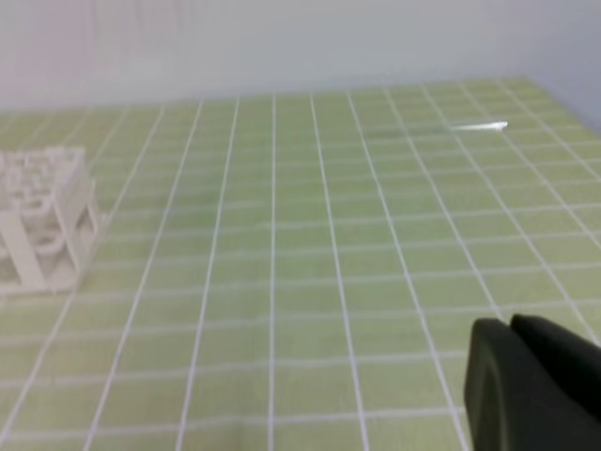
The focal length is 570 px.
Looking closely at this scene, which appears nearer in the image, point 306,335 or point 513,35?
point 306,335

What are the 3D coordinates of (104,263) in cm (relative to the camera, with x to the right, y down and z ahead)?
(-13.8, 1.6, 42.6)

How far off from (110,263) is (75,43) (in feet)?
1.362

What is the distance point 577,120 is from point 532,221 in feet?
0.731

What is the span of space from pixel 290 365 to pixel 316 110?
16.17 inches

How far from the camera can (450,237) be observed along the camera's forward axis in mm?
429

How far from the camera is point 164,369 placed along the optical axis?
33.0 centimetres

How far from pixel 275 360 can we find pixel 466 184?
25.9cm

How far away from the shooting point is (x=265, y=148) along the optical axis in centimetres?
58.6

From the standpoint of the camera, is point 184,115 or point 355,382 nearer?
point 355,382

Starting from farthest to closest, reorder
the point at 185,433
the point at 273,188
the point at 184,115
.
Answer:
the point at 184,115 > the point at 273,188 > the point at 185,433

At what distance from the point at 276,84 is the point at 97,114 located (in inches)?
8.94

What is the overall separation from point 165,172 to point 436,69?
1.219 ft

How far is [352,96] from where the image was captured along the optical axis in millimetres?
701

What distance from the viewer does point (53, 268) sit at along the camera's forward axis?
0.383m

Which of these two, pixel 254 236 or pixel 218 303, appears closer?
pixel 218 303

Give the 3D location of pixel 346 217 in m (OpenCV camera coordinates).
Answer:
(0.045, -0.020, 0.462)

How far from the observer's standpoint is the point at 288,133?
0.616m

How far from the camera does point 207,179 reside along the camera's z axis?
0.534 meters

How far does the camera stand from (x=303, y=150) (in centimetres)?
57.5

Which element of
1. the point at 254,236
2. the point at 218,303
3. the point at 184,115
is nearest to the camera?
the point at 218,303

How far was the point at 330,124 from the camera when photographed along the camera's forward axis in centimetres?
63.0

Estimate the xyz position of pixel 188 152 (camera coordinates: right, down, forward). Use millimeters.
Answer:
(-106, -92, 591)
